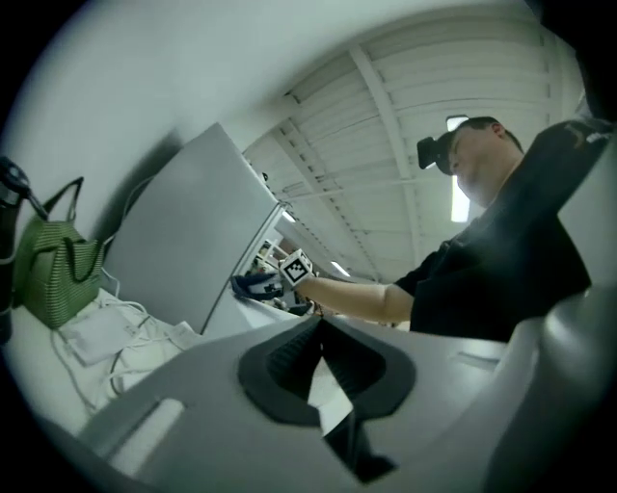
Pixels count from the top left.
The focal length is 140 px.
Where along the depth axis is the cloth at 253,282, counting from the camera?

15.3 in.

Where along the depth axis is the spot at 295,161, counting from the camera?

82.9 in.

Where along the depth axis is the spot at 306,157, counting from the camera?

82.9 in.

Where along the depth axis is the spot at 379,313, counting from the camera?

12.3 in.

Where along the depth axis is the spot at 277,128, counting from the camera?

70.4 in.

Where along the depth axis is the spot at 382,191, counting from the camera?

78.7 in.

